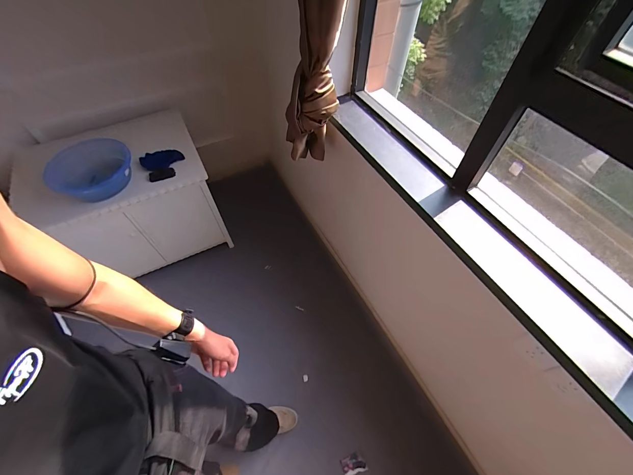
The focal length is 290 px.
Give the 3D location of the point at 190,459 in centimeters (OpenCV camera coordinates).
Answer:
(-20.0, 35.2, 46.2)

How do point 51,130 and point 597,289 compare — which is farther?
point 51,130

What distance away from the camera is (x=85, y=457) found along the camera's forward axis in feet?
0.976

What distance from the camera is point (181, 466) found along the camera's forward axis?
458 mm

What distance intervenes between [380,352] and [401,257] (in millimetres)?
504

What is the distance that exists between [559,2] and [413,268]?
1.120 metres

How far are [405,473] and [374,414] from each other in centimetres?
24.1

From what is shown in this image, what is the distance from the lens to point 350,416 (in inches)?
54.49

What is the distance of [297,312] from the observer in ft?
5.449

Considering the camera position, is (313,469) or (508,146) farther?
(313,469)

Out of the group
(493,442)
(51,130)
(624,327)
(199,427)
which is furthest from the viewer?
(51,130)

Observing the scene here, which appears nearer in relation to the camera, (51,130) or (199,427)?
(199,427)

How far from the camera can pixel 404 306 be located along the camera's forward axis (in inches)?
59.36

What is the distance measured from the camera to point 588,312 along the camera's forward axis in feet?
2.225

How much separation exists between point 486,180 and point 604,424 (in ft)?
2.567

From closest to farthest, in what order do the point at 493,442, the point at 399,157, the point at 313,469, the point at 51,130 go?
the point at 399,157, the point at 493,442, the point at 313,469, the point at 51,130

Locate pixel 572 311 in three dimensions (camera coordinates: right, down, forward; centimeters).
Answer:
(61.3, 17.7, 69.8)

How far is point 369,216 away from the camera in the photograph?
140.7 cm

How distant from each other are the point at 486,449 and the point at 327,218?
118.9cm

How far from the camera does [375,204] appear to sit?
133.2 centimetres

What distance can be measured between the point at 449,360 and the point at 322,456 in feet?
2.358

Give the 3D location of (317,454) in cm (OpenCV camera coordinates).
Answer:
(0.3, 96.5, 129.4)

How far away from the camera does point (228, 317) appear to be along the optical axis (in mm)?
1689
